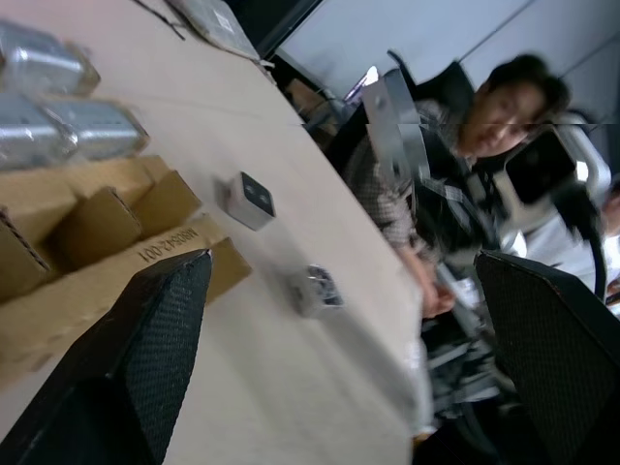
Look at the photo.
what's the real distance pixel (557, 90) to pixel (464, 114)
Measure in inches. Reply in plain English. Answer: Taking depth into account, pixel (557, 90) and pixel (464, 114) are 7.6 in apart.
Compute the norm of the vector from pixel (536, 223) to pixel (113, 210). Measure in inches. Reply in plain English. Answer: The straight-line distance between pixel (536, 223) and pixel (113, 210) is 9.4 in.
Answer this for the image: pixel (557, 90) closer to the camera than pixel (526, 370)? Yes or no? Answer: No.
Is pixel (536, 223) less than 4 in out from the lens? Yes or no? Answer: No.
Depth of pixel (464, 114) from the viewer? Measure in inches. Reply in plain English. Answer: Measured from the camera, pixel (464, 114) is 35.6 in away.
